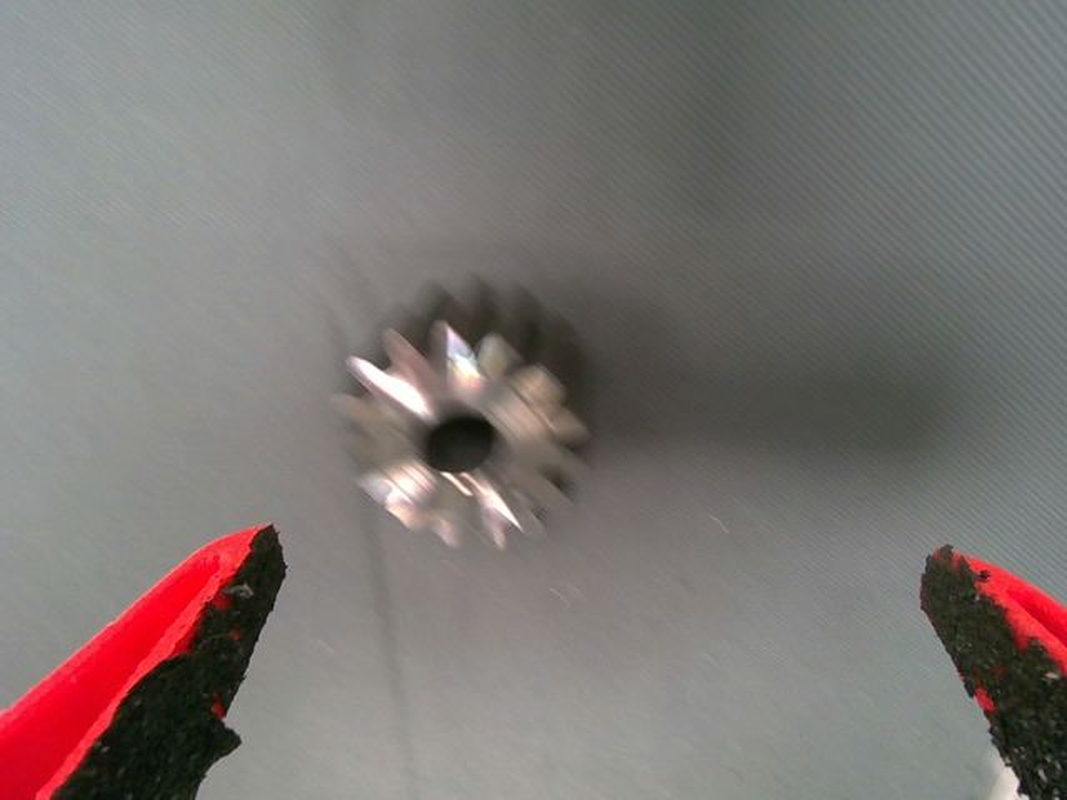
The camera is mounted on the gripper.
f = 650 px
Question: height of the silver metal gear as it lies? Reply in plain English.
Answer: I'd say 0.022 m.

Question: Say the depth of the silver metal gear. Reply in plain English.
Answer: The silver metal gear sits about 0.118 m away.

